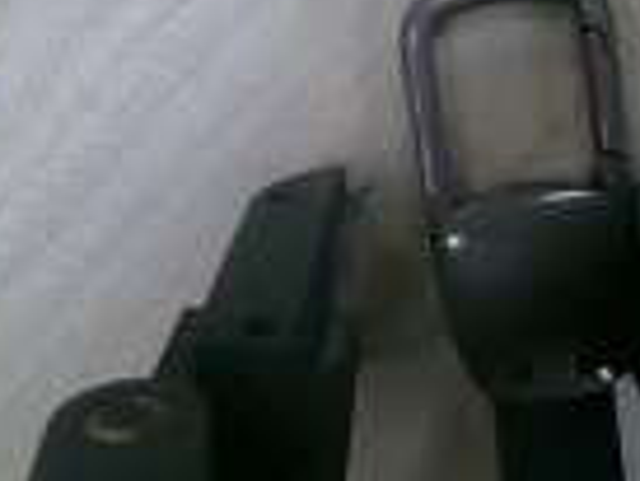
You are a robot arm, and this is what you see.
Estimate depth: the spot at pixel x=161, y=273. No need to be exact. ~11cm
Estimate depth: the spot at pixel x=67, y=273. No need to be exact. ~11cm
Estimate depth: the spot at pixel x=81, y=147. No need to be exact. ~11cm
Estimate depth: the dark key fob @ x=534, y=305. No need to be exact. ~9cm
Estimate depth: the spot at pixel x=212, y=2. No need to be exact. ~10cm
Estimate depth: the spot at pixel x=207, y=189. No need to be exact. ~11cm
